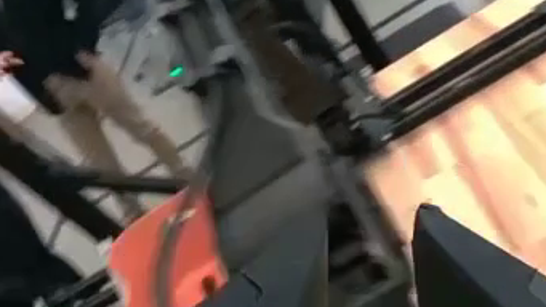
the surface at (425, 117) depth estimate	706 millimeters
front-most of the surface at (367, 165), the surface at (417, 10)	the surface at (367, 165)
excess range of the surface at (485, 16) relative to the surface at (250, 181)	526 millimeters
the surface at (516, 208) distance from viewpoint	528 millimeters
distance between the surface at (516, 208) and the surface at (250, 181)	381 millimeters
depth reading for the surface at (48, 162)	708 millimeters
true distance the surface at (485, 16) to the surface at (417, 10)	2033 millimeters
